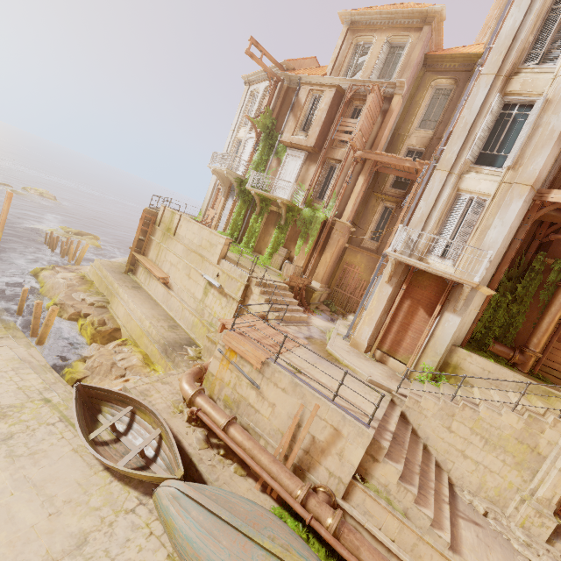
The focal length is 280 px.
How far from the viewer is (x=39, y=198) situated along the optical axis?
4803 centimetres

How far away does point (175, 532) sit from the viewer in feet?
20.5

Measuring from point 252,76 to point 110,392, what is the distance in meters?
25.1

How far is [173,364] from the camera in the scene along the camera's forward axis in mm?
13031

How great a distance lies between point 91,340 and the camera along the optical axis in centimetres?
1584

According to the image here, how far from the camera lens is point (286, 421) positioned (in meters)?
8.15

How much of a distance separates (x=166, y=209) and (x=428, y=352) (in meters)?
18.1

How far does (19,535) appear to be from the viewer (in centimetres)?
595

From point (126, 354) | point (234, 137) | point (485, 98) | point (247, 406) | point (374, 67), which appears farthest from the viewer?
point (234, 137)

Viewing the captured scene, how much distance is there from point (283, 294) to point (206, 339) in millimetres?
4452

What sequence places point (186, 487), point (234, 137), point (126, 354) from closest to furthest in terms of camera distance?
point (186, 487), point (126, 354), point (234, 137)

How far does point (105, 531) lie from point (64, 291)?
16.3m

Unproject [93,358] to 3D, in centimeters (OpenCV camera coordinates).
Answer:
(-912, 382, 1366)

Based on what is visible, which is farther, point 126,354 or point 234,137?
point 234,137

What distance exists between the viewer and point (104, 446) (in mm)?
8656

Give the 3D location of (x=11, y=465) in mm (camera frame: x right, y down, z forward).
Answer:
(-7120, 4890, 7434)

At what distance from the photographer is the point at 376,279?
1260 centimetres

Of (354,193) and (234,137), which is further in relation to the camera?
(234,137)

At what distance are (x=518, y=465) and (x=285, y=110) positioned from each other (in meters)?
22.5

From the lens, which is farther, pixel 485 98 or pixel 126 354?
pixel 126 354

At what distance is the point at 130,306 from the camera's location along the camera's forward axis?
1662 centimetres

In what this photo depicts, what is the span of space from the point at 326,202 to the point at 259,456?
14795 millimetres

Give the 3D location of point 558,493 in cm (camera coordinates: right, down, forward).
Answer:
(725, 556, 730)
